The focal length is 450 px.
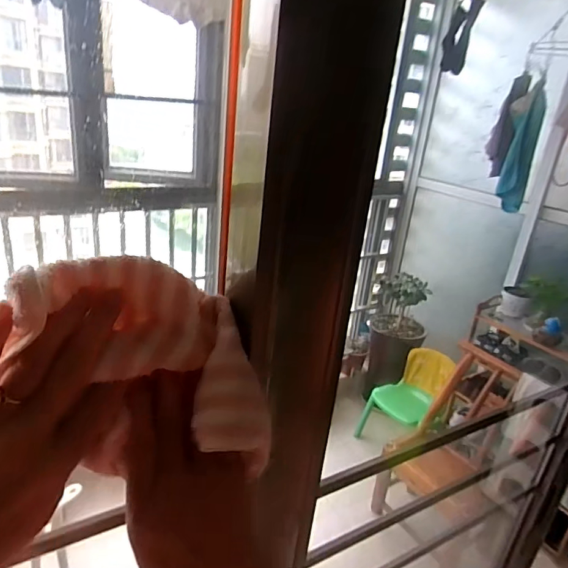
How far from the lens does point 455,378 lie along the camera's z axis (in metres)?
1.945

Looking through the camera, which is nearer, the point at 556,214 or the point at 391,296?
the point at 556,214

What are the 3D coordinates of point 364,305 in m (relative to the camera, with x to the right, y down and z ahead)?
(0.464, 0.125, 2.690)

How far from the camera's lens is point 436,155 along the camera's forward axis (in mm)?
2307

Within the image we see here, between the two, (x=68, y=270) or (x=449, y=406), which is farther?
(x=449, y=406)

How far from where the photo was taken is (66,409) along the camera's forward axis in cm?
24.3

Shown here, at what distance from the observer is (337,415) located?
9.079 feet

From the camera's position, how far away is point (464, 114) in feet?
6.894

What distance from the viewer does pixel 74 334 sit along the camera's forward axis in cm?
25.2

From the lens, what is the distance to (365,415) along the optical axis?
7.623 feet

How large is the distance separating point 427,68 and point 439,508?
193.6 cm

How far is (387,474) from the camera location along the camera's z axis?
1.874 m

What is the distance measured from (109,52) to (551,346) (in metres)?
1.936

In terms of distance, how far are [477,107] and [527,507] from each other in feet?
6.214

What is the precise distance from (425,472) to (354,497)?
1.074ft

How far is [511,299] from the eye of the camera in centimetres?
196.6

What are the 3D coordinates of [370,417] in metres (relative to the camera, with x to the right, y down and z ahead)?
(0.421, 0.664, 2.280)

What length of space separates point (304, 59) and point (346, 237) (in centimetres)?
11.0

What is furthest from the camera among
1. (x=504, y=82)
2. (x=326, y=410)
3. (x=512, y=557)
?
(x=504, y=82)

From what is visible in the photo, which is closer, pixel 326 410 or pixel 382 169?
pixel 326 410

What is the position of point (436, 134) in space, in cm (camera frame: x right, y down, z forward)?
(74.9, -74.1, 228.1)

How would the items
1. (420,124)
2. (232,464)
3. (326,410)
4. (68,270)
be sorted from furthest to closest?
(420,124) > (326,410) > (232,464) > (68,270)

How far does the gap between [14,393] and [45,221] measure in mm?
1608
